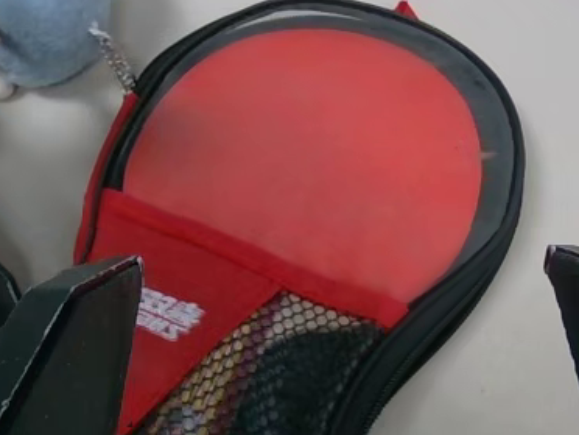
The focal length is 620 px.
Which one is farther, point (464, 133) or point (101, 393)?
point (464, 133)

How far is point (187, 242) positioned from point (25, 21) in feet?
0.399

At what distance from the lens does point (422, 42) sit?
291mm

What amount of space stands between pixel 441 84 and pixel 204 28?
0.115 meters

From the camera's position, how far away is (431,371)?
21.9 cm

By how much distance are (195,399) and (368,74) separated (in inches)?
6.37

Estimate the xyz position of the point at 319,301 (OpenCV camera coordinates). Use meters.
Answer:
(0.011, 0.030, 0.224)

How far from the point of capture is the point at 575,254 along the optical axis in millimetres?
97

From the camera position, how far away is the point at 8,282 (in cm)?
21.8

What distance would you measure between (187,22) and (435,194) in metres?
0.148

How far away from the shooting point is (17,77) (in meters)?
0.271

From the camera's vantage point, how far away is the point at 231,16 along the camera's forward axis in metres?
0.297

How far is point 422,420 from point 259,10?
0.669 ft

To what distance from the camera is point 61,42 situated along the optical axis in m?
0.269

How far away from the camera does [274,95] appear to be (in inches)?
10.84

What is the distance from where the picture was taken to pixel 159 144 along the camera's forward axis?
262 mm

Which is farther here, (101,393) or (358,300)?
(358,300)

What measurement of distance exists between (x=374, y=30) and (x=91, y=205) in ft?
0.511

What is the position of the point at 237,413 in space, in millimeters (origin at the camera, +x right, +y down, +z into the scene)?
(-17, 64, 203)

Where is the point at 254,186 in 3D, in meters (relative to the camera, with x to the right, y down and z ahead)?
(-0.014, -0.013, 0.253)

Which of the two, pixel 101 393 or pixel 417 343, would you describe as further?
pixel 417 343

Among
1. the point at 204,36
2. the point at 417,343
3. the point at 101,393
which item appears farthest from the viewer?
the point at 204,36

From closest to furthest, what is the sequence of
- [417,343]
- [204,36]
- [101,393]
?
1. [101,393]
2. [417,343]
3. [204,36]
